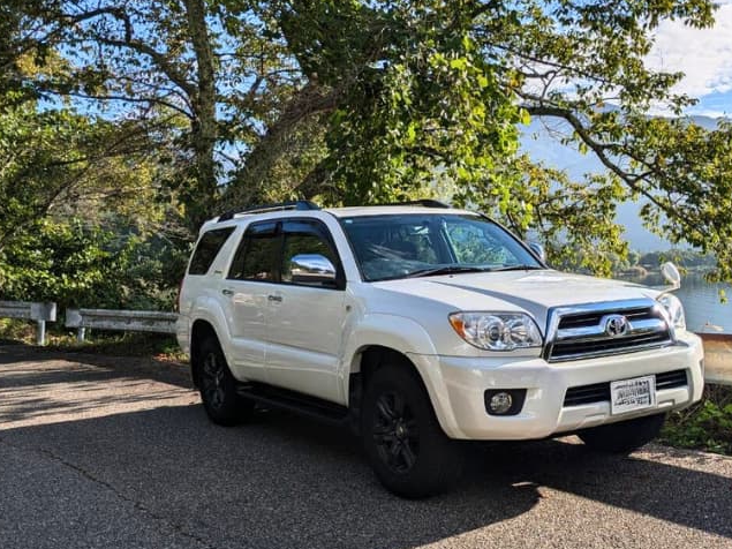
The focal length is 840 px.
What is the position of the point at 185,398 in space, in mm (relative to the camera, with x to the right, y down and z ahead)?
(-2042, 1407, 9540)

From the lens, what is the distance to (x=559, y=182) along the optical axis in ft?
54.0

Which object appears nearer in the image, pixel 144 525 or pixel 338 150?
pixel 144 525

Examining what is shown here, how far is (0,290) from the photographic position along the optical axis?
83.2 ft

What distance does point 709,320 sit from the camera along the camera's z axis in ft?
25.5

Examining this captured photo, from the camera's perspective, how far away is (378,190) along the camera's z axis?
10.8 meters

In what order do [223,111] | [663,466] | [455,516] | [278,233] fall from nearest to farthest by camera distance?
[455,516] → [663,466] → [278,233] → [223,111]

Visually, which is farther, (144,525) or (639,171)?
(639,171)

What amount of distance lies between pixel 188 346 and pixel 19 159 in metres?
17.3

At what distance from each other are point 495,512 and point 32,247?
25141 millimetres

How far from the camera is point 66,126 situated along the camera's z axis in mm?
22414

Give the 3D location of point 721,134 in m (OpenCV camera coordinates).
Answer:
(6.33, -2.50, 14.69)

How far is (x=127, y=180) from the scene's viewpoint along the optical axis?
73.1ft

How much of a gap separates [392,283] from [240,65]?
1126cm

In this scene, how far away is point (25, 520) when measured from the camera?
5.11 meters

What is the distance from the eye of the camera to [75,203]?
76.9ft

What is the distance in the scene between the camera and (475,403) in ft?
15.3

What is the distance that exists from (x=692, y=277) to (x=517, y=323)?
11.0 m

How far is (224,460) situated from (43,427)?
2634 mm

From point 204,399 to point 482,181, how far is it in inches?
232

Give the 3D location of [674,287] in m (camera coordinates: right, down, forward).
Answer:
(2.15, 0.09, 5.72)

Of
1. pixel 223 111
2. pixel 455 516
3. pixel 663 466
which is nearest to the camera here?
pixel 455 516

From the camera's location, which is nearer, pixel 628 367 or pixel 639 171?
pixel 628 367
